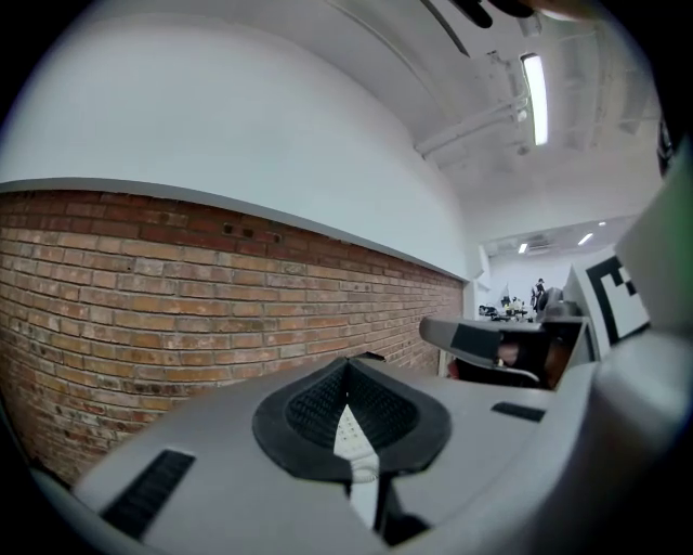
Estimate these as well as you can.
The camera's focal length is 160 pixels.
**Question:** What's the depth to the spot at pixel (473, 284)? A rough figure will do. Answer in a sentence.
**Answer:** Measured from the camera, the spot at pixel (473, 284) is 2430 mm away.

**Question:** Does the camera see the spot at pixel (458, 351) at a greater distance than the spot at pixel (366, 228)?
**Answer:** no

**Question:** How far away from the viewer does the spot at pixel (205, 320) sit? A rough figure will do. Answer in a sentence.
**Answer:** The spot at pixel (205, 320) sits 448 mm from the camera.

**Question:** Please tell me the depth of the spot at pixel (436, 292) as seen from the camera. A rough figure will do. Answer in a sentence.
**Answer:** The spot at pixel (436, 292) lies at roughly 1650 mm from the camera.

